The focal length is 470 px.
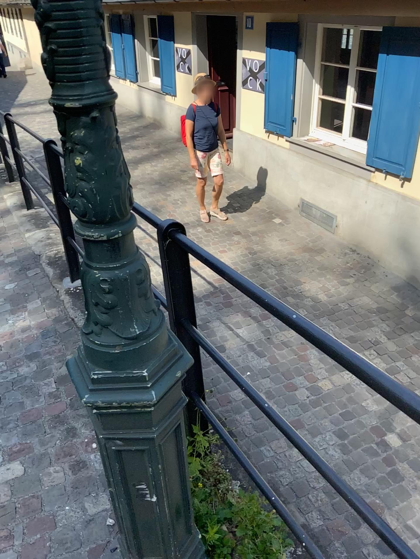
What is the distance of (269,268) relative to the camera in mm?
4988

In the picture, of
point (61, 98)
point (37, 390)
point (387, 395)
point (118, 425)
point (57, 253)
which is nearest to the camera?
point (61, 98)

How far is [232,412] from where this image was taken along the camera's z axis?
11.3 feet

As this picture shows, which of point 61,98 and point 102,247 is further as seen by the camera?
point 102,247

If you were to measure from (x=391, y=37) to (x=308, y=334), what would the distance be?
4.32m

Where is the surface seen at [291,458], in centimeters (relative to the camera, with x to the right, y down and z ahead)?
(53, 119, 305)

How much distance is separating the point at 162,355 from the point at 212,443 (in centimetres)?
90

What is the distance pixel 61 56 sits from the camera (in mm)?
658

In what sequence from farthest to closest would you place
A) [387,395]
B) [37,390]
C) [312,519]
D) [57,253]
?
1. [57,253]
2. [312,519]
3. [37,390]
4. [387,395]

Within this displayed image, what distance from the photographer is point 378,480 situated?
2.94 metres

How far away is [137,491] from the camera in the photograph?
1108 mm

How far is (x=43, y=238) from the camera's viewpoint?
414 centimetres

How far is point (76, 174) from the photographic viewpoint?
745mm

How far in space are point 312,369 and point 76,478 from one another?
2.42 metres

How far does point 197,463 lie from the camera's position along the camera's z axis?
1.68 metres

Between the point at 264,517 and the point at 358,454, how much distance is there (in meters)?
1.82

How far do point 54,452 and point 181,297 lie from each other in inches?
37.7

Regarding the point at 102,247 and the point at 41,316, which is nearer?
the point at 102,247

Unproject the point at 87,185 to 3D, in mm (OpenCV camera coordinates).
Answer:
(-198, -149, 748)

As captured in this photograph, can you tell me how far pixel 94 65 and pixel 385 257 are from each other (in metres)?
4.59

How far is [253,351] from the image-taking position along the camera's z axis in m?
3.89

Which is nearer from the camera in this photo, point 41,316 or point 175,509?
point 175,509

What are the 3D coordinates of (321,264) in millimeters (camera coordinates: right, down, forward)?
(1177, -146, 4949)
